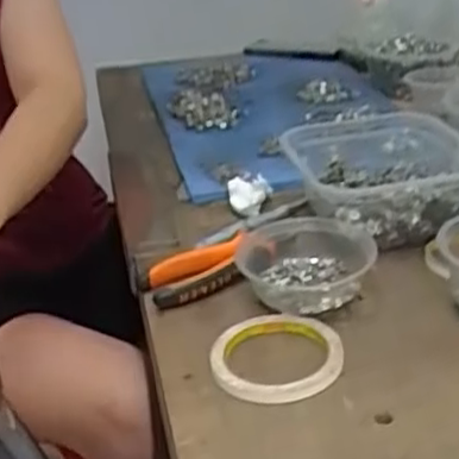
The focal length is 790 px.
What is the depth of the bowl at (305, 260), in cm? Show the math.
Edge pixels: (234, 257), (376, 257)
Actual size: about 12.2 cm
Size in the image = 376 - 234 = 142 px
Distance = focal length * actual size / size in the image = 790 * 12.2 / 142 = 67.9 cm
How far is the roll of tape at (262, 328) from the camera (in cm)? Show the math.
Edge pixels: (209, 358), (344, 358)
Actual size: about 10.1 cm
Size in the image = 344 - 209 = 135 px
Distance = focal length * actual size / size in the image = 790 * 10.1 / 135 = 59.1 cm
